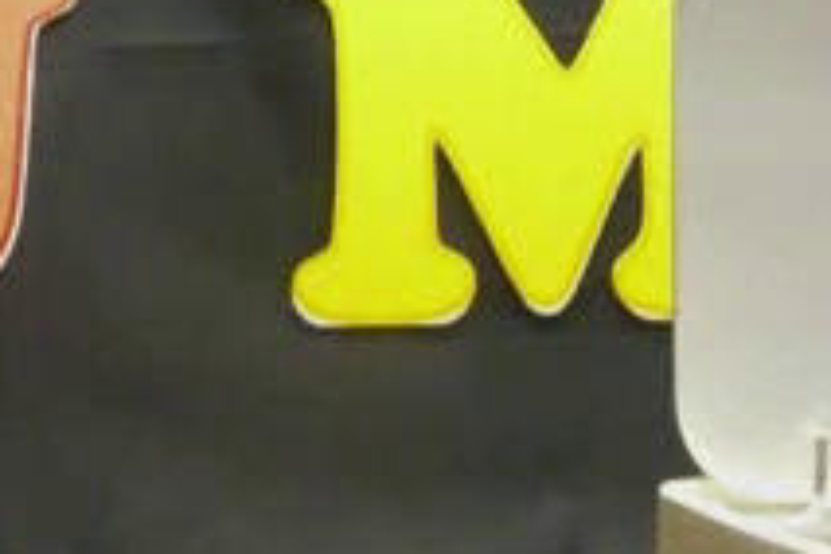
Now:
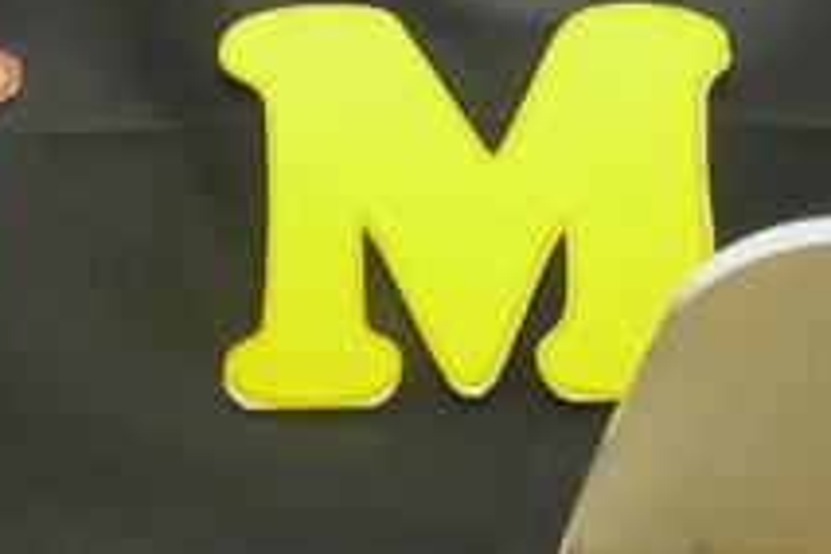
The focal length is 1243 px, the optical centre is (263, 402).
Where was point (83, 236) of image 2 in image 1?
[144, 150]
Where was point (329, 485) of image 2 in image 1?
[401, 406]
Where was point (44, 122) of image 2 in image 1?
[103, 36]
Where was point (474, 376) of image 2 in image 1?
[549, 293]
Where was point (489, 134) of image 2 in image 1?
[563, 47]
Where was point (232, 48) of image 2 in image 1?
out of view
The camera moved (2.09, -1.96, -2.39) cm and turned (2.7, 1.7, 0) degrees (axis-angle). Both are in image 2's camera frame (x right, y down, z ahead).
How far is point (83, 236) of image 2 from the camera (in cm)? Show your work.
In image 1: (144, 150)
Lens distortion: too large to triangulate
Depth: about 78.7 cm
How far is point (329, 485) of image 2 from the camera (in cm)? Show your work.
In image 1: (401, 406)
Lens distortion: too large to triangulate
Depth: about 76.6 cm
